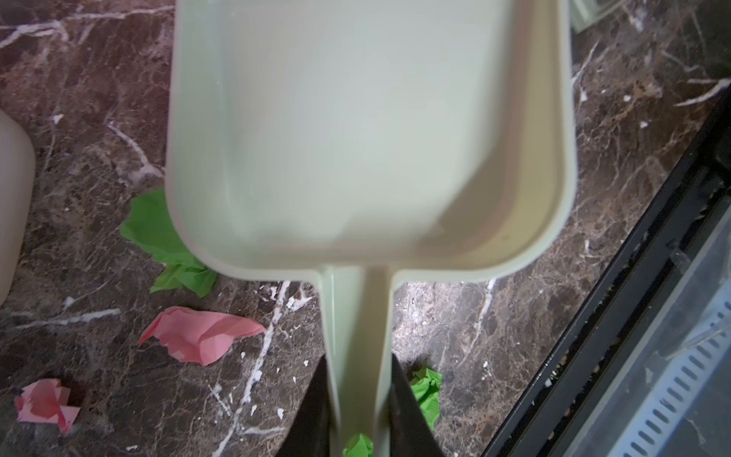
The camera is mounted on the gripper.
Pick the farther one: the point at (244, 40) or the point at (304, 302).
point at (304, 302)

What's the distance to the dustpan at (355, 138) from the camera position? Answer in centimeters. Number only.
10

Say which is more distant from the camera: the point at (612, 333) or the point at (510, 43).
point at (612, 333)

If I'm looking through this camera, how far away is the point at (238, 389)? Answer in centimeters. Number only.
22

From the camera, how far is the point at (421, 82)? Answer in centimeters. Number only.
9

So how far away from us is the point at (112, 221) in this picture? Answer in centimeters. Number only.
22

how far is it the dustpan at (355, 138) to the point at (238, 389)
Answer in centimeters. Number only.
23

